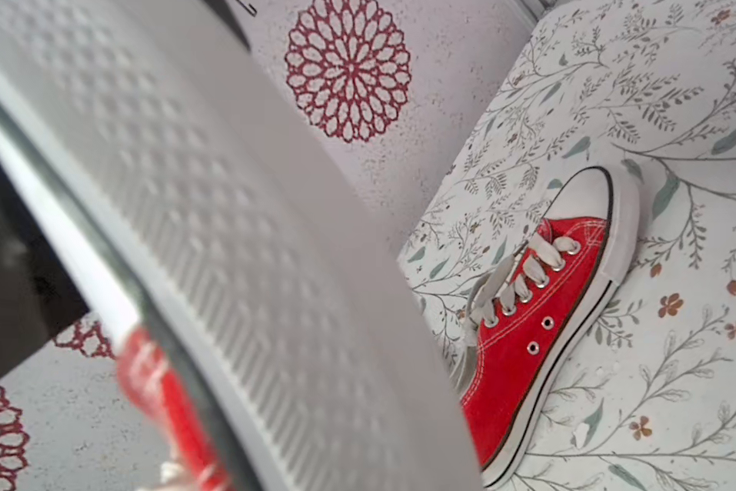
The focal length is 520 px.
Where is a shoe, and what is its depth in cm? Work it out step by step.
Position in the image: (543, 294)
Edges: (479, 286), (577, 342)
Apparent size = √((577 - 479)² + (342 - 286)²) = 113 px
Actual size ≈ 7.9 cm
Distance = focal length · actual size / apparent size = 520 · 7.9 / 113 = 36.4 cm
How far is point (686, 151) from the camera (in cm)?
39.1
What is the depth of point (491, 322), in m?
0.362
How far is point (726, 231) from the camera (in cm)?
33.4
